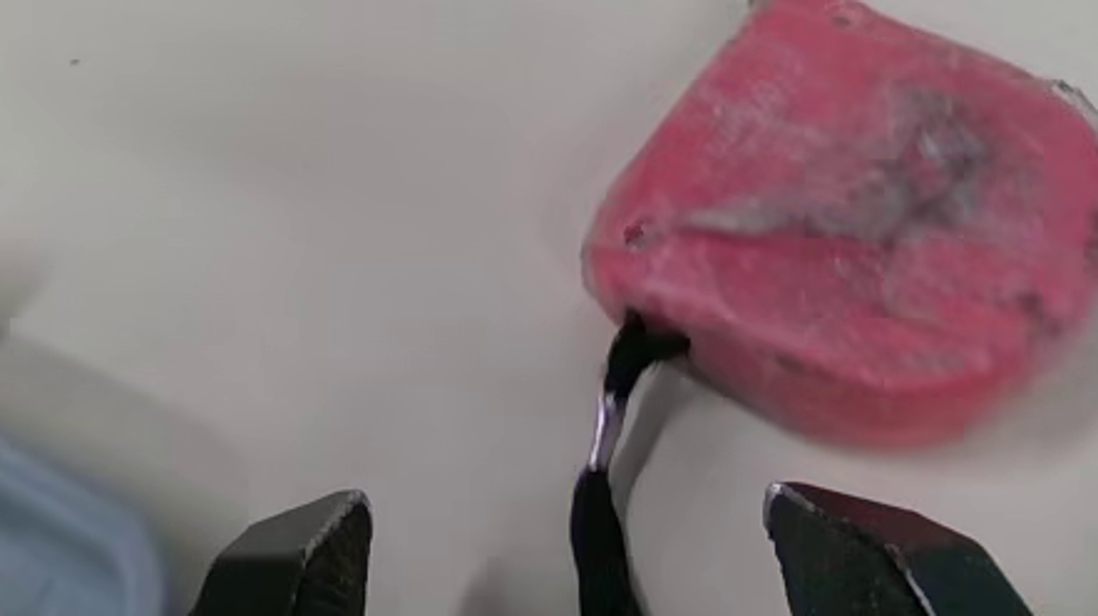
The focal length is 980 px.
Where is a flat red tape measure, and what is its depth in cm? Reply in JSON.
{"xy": [860, 214], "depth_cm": 12.0}
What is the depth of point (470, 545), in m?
0.118
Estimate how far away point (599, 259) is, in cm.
12.3
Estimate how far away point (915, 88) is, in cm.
12.9
